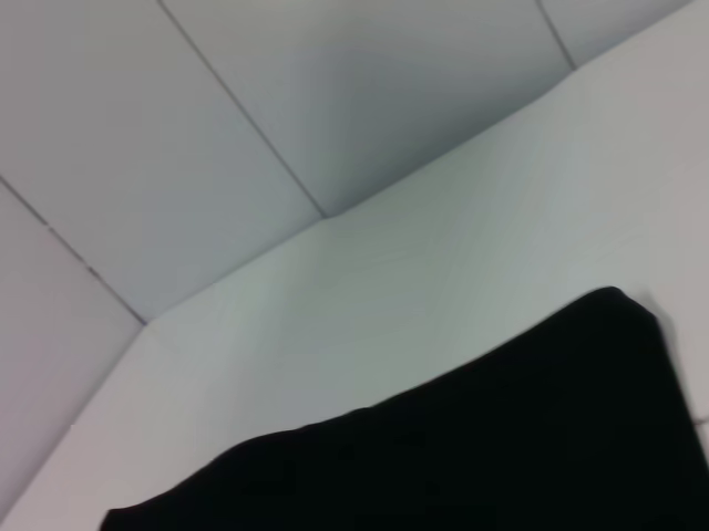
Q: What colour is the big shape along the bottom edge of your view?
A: It is black.
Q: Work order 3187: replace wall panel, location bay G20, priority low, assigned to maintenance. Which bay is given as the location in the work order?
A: The location is bay G20.
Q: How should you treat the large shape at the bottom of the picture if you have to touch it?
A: I should approach slowly and touch it gently, because I can't tell what it is or what it's made of.
Q: Tell me the distance from the viewpoint to the point located at (499, 433). (Unit: centimeters)
A: 39.7
Q: Tell me how far into the scene point (632, 440) sits, measured from the camera. (Unit: centimeters)
A: 33.4
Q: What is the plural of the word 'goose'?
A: The plural of 'goose' is 'geese'.
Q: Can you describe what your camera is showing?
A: A featureless black shape fills the bottom of the view in front of a plain white surface, with pale panels separated by thin dark lines at the upper left.
Q: Give the depth of point (47, 200) relative to the camera. (Unit: centimeters)
A: 104.3
Q: How far apart, point to point, are the point located at (499, 433) and point (298, 312) (centimeters)?
A: 40.3
